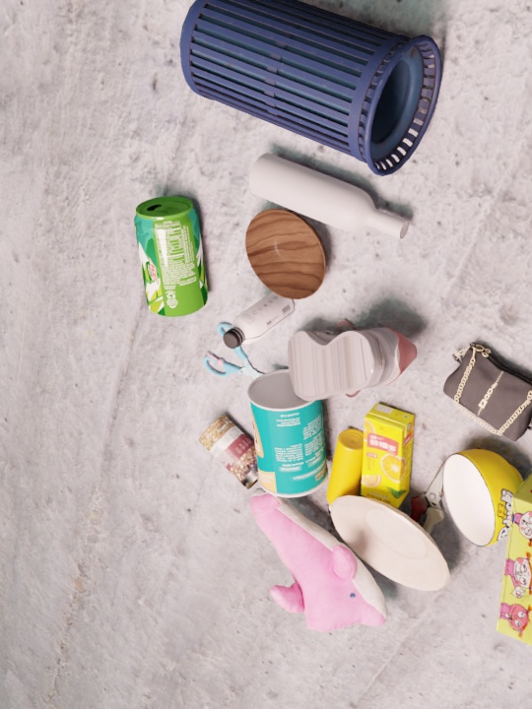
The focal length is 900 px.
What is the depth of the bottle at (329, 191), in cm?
104.3
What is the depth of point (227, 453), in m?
1.317
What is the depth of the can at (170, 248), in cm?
120.2
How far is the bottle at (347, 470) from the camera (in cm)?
125.5
